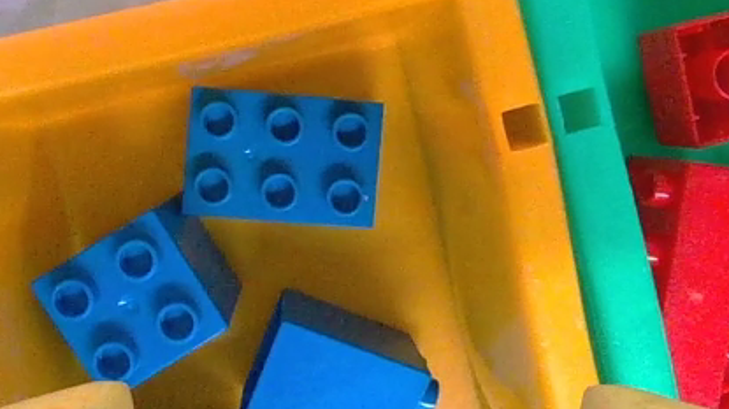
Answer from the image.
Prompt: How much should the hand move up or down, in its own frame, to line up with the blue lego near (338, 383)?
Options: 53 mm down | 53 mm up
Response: 53 mm down

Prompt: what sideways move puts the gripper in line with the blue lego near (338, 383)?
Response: 4 mm to the left

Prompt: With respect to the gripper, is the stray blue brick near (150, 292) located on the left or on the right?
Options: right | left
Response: left

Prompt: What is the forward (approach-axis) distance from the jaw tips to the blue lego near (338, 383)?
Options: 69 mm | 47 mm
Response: 47 mm

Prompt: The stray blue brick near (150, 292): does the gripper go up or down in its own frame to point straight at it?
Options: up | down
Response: down

